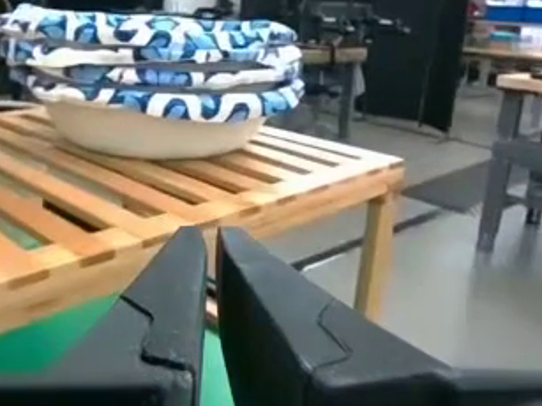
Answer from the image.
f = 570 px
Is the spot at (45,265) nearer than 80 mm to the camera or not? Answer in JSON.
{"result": false}

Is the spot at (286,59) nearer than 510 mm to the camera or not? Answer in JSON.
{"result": true}

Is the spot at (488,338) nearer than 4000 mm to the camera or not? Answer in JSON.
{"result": true}

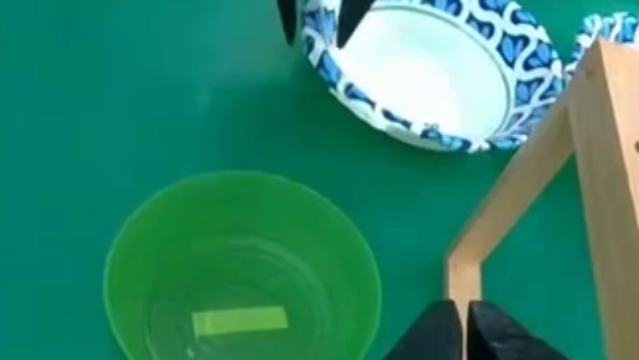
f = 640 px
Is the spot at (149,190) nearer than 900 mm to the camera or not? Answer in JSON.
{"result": true}

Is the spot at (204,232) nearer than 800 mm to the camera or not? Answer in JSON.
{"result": true}

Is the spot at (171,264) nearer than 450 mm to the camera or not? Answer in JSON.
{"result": true}

